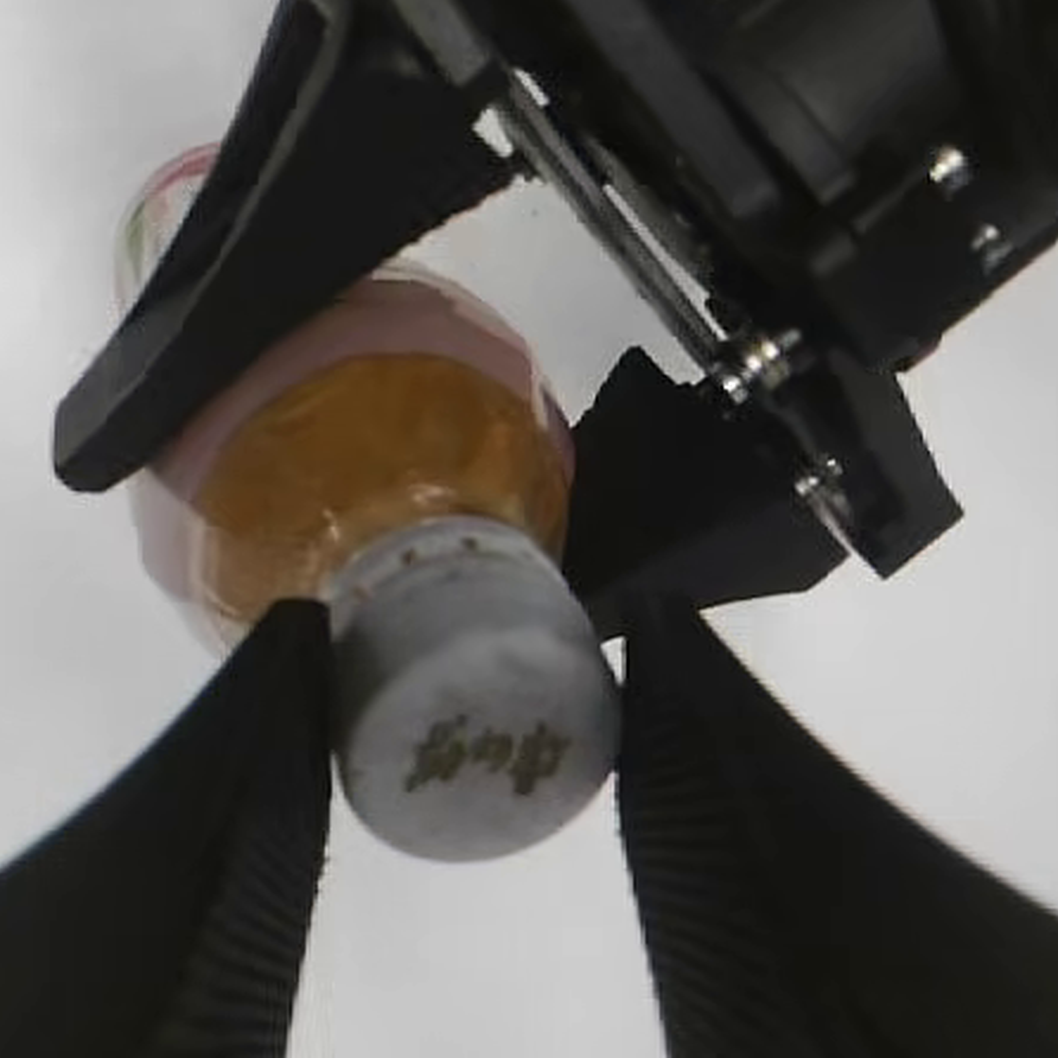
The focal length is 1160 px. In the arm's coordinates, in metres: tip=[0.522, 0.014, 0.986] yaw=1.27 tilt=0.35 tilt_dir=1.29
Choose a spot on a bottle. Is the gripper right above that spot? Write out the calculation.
Bottle: at (378, 470)
Where the gripper would land: (480, 689)
Gap right in the image ≈ -0.003 m
Gap up in the image ≈ 0.012 m
Image right, in the arm's axes = (cos(yaw), sin(yaw)) = (cos(1.27), sin(1.27)) = (0.296, 0.955)
Image up, in the arm's axes = (-sin(yaw), cos(yaw)) = (-0.955, 0.296)
Move = gap right × image right + gap up × image up = -0.003 × (0.296, 0.955) + 0.012 × (-0.955, 0.296) = (-0.012, 0.001) m
Target = tip + move = (0.522, 0.014) + (-0.012, 0.001) = (0.510, 0.015) m
Distance to move = √((-0.012)² + 0.001²) = 0.012 m
Lined up (within 0.02 m)? 0.012 < 0.02, so yes
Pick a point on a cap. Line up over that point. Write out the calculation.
Cap: at (473, 689)
Where the gripper would land: (480, 689)
Gap right in the image ≈ -0.006 m
Gap up in the image ≈ 0.009 m
Image right, in the arm's axes = (cos(yaw), sin(yaw)) = (cos(1.27), sin(1.27)) = (0.296, 0.955)
Image up, in the arm's axes = (-sin(yaw), cos(yaw)) = (-0.955, 0.296)
Move = gap right × image right + gap up × image up = -0.006 × (0.296, 0.955) + 0.009 × (-0.955, 0.296) = (-0.010, -0.003) m
Target = tip + move = (0.522, 0.014) + (-0.010, -0.003) = (0.512, 0.011) m
Distance to move = √((-0.010)² + (-0.003)²) = 0.010 m
Lined up before the move (within 0.02 m)? 0.010 < 0.02, so yes
